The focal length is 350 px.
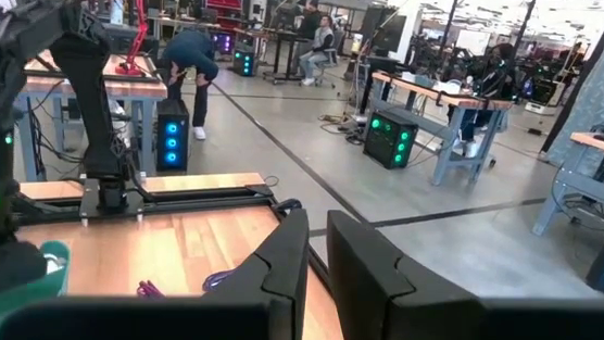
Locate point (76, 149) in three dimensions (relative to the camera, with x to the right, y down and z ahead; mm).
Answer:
(-1729, -157, 2616)

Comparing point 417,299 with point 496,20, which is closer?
point 417,299

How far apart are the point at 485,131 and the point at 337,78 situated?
3.340 metres

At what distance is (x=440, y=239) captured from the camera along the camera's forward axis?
2.589 meters

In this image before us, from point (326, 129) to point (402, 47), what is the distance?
1.339 meters

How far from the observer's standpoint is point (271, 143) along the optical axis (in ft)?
12.534

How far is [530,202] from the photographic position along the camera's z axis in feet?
11.429

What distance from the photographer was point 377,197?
10.041 feet

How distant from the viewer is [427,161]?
401.6 cm

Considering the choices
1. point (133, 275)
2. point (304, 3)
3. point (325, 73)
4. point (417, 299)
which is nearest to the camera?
point (417, 299)

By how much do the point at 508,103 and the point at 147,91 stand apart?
10.509 ft

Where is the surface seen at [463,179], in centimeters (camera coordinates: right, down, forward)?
(167.2, 10.1, 373.7)

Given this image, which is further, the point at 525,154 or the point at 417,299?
the point at 525,154

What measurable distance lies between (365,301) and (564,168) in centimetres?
330.6

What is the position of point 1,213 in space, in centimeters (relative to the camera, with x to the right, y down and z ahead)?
(-29.9, 4.4, 33.7)

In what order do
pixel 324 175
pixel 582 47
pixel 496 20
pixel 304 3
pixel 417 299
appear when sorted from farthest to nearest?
pixel 304 3 > pixel 582 47 > pixel 496 20 > pixel 324 175 > pixel 417 299

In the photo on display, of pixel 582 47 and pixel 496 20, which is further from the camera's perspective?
pixel 582 47

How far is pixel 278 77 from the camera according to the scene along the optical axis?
652.7cm

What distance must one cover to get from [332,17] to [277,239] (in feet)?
20.328

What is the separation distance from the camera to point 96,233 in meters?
0.696

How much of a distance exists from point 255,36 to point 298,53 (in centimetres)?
79.6

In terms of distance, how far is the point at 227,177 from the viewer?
0.996m

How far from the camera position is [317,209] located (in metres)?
2.687
